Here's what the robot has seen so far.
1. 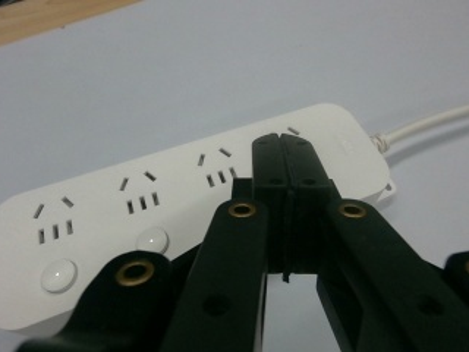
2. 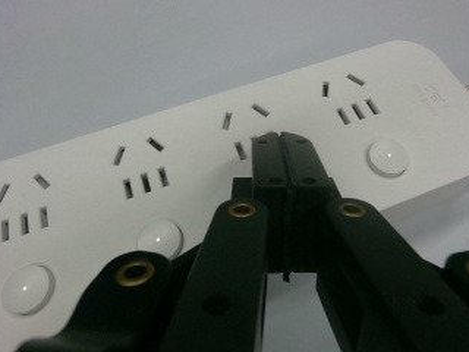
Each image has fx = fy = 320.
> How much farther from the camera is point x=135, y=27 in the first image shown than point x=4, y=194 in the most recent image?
181 millimeters
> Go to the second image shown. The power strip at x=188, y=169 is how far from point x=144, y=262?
Around 54 millimeters
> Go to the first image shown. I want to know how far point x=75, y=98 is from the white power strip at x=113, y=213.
Around 133 millimeters
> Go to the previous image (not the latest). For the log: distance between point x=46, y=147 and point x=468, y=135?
Around 298 millimeters
